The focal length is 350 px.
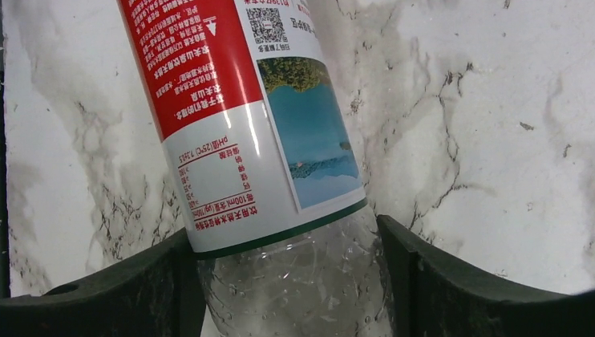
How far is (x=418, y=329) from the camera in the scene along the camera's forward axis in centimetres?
9.1

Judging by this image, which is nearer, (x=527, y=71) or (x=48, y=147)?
(x=527, y=71)

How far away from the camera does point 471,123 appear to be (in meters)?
0.149

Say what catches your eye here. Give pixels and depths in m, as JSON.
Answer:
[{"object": "worktop", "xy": [514, 144], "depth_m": 0.147}, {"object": "red-label bottle", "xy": [234, 103], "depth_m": 0.096}]

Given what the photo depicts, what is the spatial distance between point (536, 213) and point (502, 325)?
4.63 inches

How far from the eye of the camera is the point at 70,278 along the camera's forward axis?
165mm

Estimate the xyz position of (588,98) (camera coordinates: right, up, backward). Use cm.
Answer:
(12.6, 3.0, -14.5)

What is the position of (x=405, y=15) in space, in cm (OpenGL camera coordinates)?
(4.8, 6.8, -15.5)

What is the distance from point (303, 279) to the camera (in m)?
0.153

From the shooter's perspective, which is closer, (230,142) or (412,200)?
(230,142)

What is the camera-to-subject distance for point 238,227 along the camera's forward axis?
0.095 meters

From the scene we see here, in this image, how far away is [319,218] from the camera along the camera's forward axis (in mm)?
100

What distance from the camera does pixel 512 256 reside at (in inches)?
5.68

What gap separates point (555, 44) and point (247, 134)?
0.471ft

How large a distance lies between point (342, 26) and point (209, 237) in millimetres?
112

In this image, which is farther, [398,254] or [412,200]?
[412,200]

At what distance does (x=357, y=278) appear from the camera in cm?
15.1
